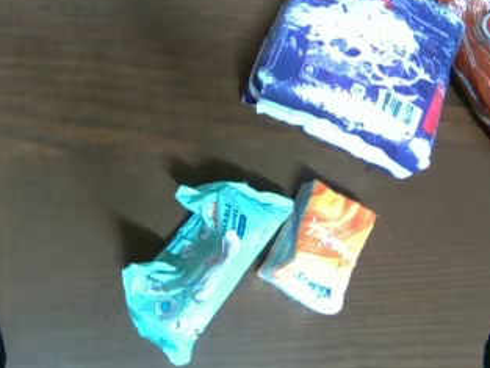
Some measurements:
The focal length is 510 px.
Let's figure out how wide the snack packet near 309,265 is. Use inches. 2.1 in.
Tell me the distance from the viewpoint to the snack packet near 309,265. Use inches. 12.5 in.
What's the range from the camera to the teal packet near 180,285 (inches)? 11.6 in.
